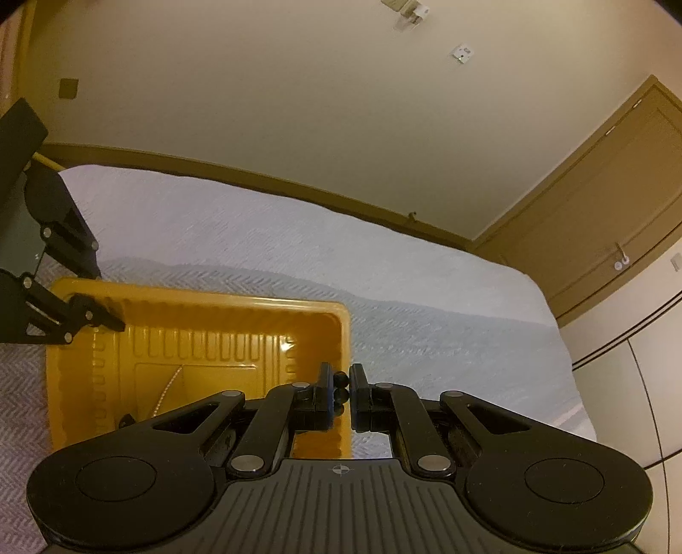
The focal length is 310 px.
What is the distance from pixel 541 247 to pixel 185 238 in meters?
2.182

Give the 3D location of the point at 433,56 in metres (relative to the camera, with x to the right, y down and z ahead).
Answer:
(0.393, -0.986, 0.999)

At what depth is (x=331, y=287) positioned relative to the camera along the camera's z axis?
43.6cm

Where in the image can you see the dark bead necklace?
[340, 389]

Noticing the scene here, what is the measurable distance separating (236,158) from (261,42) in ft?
1.897

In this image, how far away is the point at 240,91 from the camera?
103.3cm

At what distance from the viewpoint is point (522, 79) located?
109.7 cm

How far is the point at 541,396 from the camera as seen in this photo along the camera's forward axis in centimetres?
66.8

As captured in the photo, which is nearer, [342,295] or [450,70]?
[342,295]

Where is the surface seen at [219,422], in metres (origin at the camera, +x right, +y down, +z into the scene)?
(-0.030, 0.032, 0.071)

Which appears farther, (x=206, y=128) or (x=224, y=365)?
(x=206, y=128)

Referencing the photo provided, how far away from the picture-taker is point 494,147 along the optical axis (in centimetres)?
151.0

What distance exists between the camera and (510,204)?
79.29 inches

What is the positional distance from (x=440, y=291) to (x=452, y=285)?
0.198 ft

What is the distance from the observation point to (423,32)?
0.898m

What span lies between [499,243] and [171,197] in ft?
7.435

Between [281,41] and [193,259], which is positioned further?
[281,41]

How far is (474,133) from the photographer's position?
1406 mm
